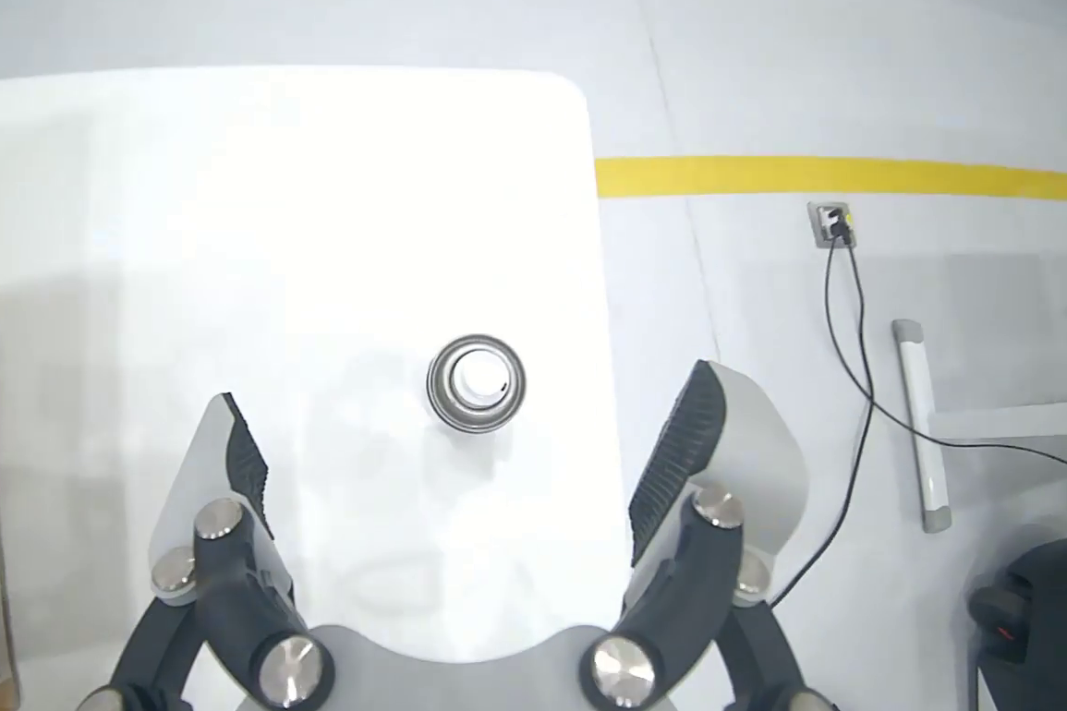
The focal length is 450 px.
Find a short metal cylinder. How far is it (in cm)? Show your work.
Location: (478, 400)
Edge pixels: (476, 334), (476, 433)
Size in pixels = 433 − 334 = 99 px
Actual size ≈ 4.4 cm
Distance from the camera = focal length × actual size / size in pixels = 450 × 4.4 / 99 = 20.0 cm
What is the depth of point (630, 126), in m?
1.045
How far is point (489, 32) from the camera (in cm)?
105.8
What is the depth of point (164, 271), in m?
0.279
